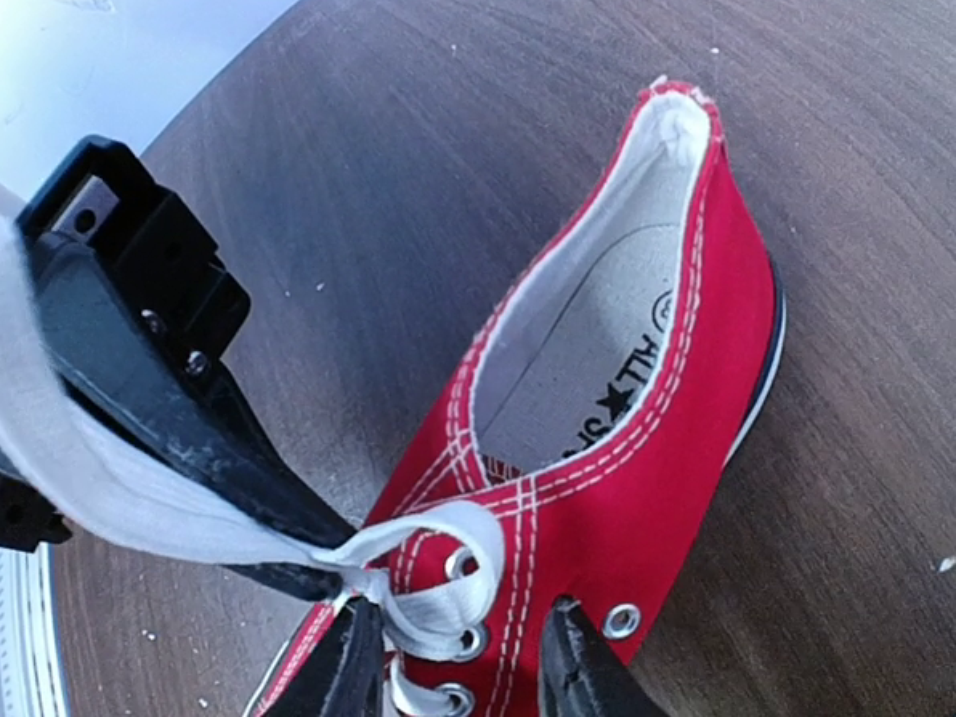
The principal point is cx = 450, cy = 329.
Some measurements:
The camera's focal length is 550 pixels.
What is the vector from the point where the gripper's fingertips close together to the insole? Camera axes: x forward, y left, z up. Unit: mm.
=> (42, -34, 44)
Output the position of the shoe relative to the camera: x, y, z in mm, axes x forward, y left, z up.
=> (135, -37, -21)
